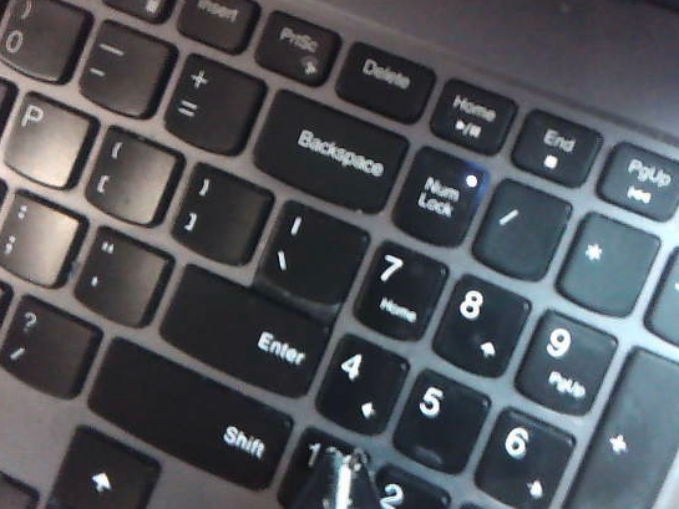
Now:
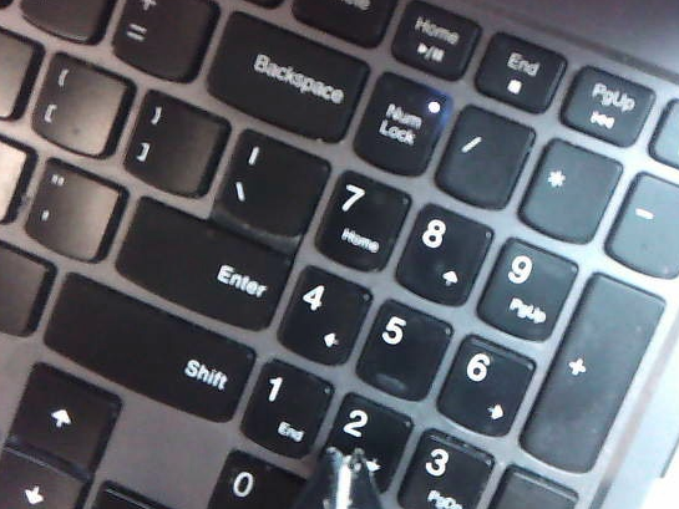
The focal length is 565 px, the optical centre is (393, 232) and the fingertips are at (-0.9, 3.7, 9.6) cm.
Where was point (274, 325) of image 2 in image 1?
[312, 393]
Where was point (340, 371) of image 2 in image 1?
[377, 441]
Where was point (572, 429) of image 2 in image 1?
[613, 508]
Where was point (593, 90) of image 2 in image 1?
[629, 165]
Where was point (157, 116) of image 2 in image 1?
[205, 187]
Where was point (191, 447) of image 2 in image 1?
out of view
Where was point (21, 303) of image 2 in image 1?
[67, 366]
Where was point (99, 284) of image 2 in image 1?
[142, 349]
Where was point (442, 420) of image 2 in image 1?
[480, 495]
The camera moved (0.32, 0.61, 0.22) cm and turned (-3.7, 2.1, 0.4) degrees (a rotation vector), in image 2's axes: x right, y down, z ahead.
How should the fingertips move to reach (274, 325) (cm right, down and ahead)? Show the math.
Same point in image 1: (312, 393)
Lens distortion: small
With the camera's turn undone = (312, 393) rotated by (3.7, -2.1, -0.4) degrees = (293, 356)
Disparity in y = 356 - 325 = 31 px
Pixels from centre = 356 - 232 = 124 px
Depth = (focal length * move down - pixels from centre * move ahead) / disparity = (565 * 0.61 - 124 * 0.22) / 31 = (344.65 - 27.28) / 31 = 317.37 / 31 = 10.2 cm
Right of the camera = (x - centre x) * depth / focal length = (274 - 393) * 10.2 / 565 = -2.1 cm
Down from the camera = (y - centre y) * depth / focal length = (325 - 232) * 10.2 / 565 = 1.7 cm
From the fingertips = (right, down, depth) - fingertips = (-2.1, 1.7, 10.2) - (-0.9, 3.7, 9.6) = (-1.2, -2.0, 0.6) cm
Between the fingers? no
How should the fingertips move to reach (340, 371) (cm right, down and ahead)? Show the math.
Same point in image 1: (377, 441)
Lens distortion: small
With the camera's turn undone = (377, 441) rotated by (3.7, -2.1, -0.4) degrees = (358, 401)
Disparity in y = 401 - 371 = 30 px
Pixels from centre = 401 - 232 = 169 px
Depth = (focal length * move down - pixels from centre * move ahead) / disparity = (565 * 0.61 - 169 * 0.22) / 30 = (344.65 - 37.18) / 30 = 307.47 / 30 = 10.2 cm
Right of the camera = (x - centre x) * depth / focal length = (340 - 393) * 10.2 / 565 = -1.0 cm
Down from the camera = (y - centre y) * depth / focal length = (371 - 232) * 10.2 / 565 = 2.5 cm
From the fingertips = (right, down, depth) - fingertips = (-1.0, 2.5, 10.2) - (-0.9, 3.7, 9.6) = (-0.1, -1.2, 0.6) cm
Between the fingers? maybe
